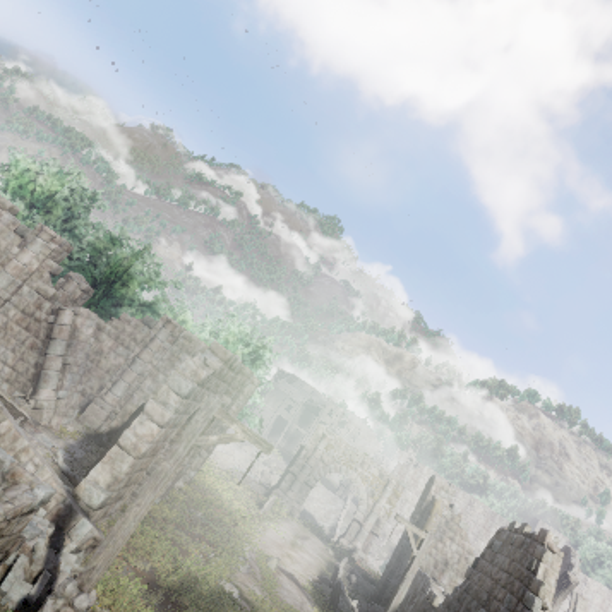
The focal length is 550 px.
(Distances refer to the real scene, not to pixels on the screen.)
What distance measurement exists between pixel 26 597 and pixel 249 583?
1071cm

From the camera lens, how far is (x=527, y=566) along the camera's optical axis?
17.3 metres

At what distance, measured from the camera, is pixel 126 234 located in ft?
116

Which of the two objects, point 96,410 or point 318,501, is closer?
point 96,410

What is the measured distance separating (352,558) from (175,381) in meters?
26.9

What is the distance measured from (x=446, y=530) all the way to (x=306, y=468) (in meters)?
12.6

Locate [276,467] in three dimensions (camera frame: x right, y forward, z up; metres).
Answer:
(-3.07, 72.01, -19.16)

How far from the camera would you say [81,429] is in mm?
25749

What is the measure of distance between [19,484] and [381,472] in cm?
3420

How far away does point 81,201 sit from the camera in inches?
1626

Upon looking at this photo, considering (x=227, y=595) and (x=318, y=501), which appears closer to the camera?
(x=227, y=595)

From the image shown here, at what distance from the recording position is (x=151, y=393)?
28754 mm

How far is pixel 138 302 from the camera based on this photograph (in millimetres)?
34815

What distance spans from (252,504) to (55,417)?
1501 cm

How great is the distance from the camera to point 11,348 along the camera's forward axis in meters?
24.1

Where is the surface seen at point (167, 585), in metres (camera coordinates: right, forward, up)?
(-3.53, 16.20, -7.19)

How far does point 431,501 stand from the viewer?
32.0 m

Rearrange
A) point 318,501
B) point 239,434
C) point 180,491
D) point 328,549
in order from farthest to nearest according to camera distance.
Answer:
point 318,501 → point 328,549 → point 180,491 → point 239,434

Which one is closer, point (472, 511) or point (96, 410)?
point (96, 410)

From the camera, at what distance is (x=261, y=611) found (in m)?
19.0

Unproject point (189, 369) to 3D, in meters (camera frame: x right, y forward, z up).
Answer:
(-3.35, 17.18, -1.73)

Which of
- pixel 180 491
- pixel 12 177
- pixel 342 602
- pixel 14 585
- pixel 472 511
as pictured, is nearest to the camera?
pixel 14 585

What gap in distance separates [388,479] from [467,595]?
68.4ft
